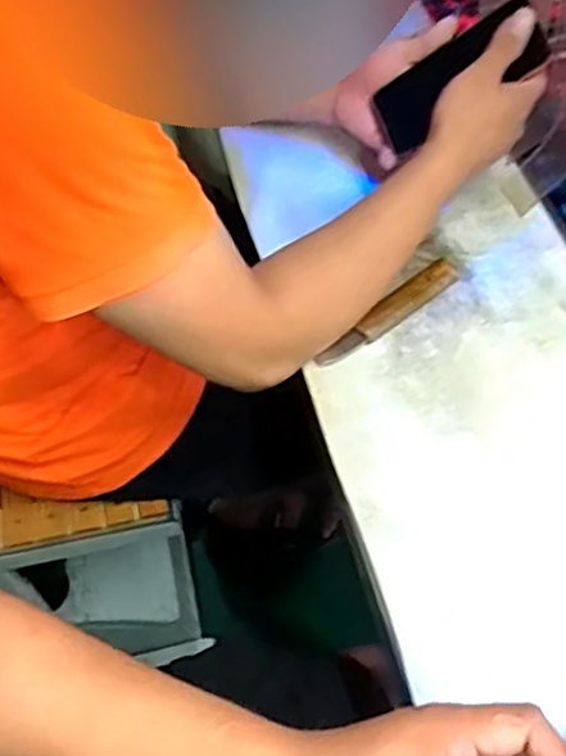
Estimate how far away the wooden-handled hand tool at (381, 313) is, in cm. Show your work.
Edge pixels: (315, 364), (454, 264)
Real size across the view: about 15.4 cm
Apparent size = sqrt((454 - 315)^2 + (364 - 264)^2) = 171 px
Focal length: about 790 px
Distance = focal length * real size / apparent size = 790 * 15.4 / 171 = 71.1 cm
